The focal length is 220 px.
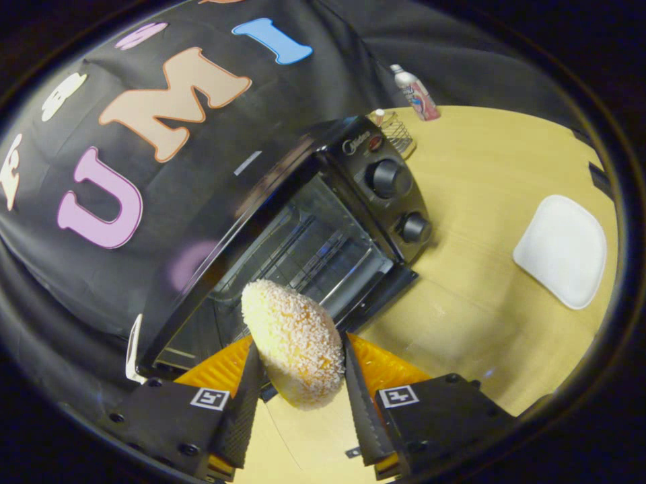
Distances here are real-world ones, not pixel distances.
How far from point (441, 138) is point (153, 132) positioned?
694mm

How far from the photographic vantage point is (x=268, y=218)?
5.31 inches

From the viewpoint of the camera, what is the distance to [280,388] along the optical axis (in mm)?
97

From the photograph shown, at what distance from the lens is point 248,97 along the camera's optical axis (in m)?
0.46

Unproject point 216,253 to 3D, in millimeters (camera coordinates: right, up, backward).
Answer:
(-69, -8, -130)

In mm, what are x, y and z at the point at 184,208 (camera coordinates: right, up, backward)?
(-374, 109, -511)

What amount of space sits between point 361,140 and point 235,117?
51.7cm

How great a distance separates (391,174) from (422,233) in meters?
0.08

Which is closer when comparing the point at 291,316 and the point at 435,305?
the point at 291,316

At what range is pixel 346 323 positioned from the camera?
217 millimetres

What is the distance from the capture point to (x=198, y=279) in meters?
0.13

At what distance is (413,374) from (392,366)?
0.51 inches

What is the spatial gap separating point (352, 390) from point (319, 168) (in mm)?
151

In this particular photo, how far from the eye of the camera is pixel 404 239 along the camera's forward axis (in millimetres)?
206

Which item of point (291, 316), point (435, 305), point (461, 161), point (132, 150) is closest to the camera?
point (291, 316)

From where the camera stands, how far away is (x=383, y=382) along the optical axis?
7.5 cm

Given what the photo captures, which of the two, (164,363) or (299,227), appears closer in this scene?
(164,363)

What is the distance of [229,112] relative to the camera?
1.488ft

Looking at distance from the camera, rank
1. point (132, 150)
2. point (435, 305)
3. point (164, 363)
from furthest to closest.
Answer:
point (132, 150), point (435, 305), point (164, 363)

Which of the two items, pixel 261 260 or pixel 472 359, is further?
pixel 261 260

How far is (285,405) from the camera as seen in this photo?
0.20 m

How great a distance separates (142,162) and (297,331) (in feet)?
2.01

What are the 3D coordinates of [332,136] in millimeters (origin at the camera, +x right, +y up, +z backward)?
(8, 82, -134)
